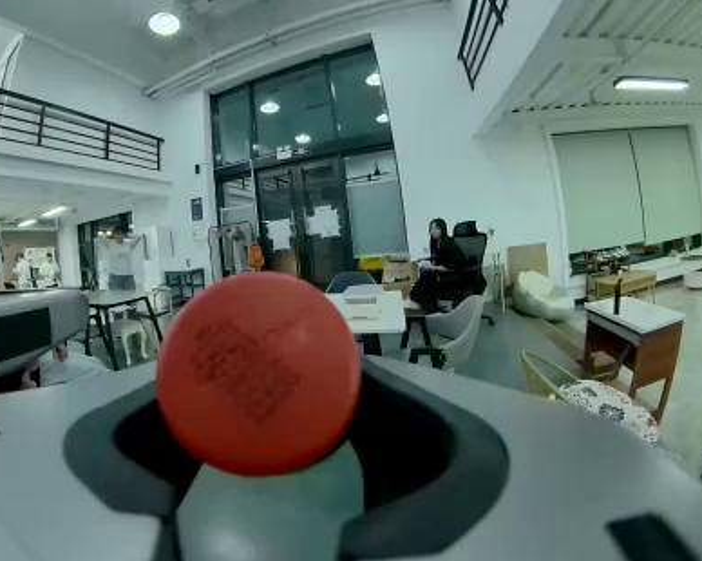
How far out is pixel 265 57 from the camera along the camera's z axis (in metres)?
3.67

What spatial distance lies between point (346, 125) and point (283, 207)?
1.79 m

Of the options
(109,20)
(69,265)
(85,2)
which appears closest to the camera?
(85,2)

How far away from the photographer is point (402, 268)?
3768 mm

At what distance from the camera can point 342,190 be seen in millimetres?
4301

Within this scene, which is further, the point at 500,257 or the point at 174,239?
the point at 174,239

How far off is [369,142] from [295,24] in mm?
2335

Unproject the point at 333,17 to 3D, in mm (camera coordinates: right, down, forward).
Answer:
(-56, -4120, 3143)

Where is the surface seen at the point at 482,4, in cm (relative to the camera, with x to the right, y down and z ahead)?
(168.1, -290.4, 207.5)

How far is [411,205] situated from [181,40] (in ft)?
17.63

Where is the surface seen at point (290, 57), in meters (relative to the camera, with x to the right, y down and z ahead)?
(-0.904, -3.875, 3.699)

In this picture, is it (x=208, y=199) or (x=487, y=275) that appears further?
(x=208, y=199)

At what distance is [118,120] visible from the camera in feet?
10.65

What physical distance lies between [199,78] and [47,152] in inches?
121.36

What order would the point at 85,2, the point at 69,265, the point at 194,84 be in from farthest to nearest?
the point at 69,265, the point at 194,84, the point at 85,2

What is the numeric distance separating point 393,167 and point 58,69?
5805mm

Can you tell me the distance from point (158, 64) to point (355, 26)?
13.713ft

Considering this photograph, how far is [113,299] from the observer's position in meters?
1.96

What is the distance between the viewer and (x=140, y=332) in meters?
2.28

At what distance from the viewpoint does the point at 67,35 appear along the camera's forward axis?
173.5cm

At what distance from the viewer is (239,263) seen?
4265mm

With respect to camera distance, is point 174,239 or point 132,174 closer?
point 132,174

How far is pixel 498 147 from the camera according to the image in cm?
360.2
